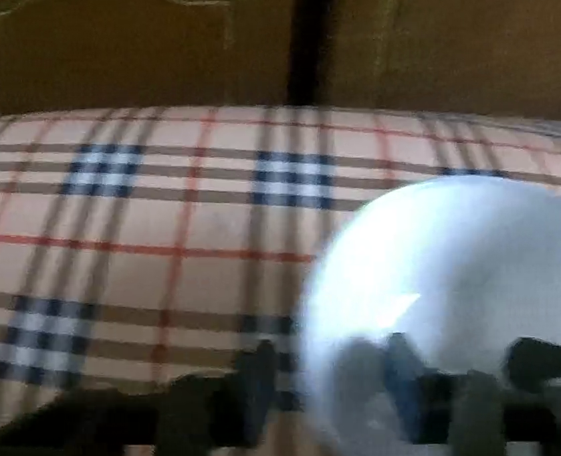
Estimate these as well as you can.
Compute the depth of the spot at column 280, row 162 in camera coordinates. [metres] About 0.258 metres.
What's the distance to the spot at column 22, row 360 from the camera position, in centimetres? About 17.8 centimetres.
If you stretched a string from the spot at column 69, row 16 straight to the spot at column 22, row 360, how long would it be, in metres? About 0.334 metres.
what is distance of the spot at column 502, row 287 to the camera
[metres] About 0.172 metres.
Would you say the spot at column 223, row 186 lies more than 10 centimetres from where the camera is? Yes.
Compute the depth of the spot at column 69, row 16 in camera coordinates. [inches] About 15.4 inches.
